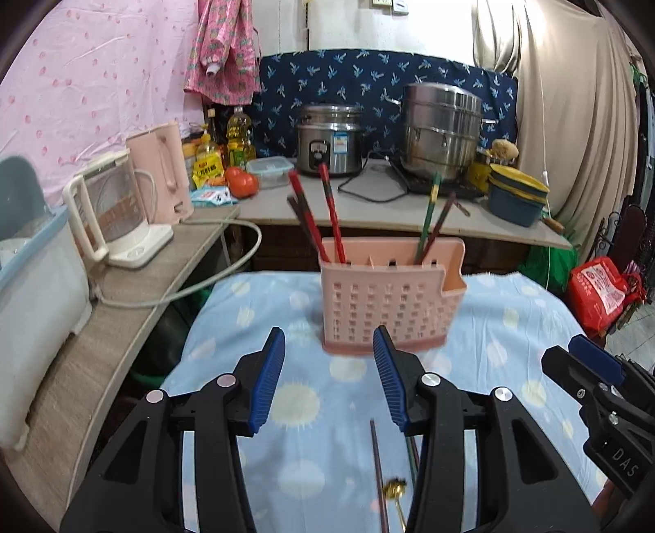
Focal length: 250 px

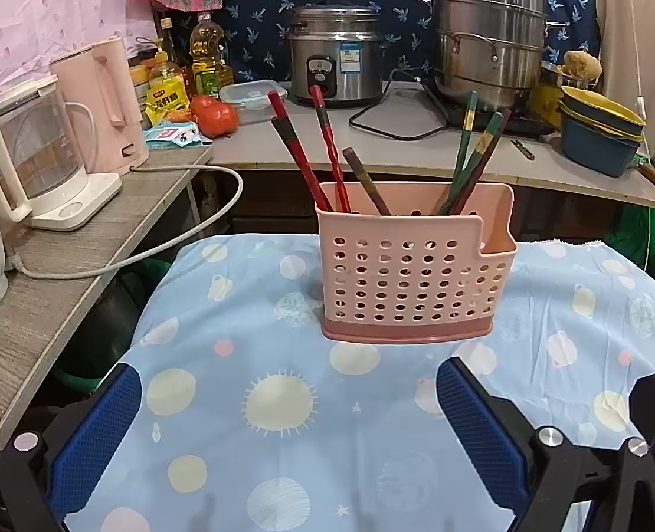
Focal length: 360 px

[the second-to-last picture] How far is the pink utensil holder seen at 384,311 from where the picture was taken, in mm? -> 288
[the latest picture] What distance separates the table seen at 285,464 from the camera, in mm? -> 265
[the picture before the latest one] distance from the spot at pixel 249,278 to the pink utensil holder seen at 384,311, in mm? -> 270
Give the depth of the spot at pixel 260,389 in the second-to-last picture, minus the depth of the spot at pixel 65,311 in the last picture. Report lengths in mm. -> -234
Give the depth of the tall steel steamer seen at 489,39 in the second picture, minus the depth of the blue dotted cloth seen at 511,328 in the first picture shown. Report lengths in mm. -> 259
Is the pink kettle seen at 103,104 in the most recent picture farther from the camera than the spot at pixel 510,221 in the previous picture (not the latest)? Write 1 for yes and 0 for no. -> 0
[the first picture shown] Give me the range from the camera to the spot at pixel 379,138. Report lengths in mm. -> 1026
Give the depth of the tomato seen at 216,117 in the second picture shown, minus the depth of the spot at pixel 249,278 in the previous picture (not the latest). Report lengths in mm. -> 248
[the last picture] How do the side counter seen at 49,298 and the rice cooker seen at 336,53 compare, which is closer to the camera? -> side counter
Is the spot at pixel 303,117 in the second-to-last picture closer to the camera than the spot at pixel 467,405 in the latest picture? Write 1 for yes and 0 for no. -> 0
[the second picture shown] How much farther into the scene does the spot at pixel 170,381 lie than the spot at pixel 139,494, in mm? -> 92
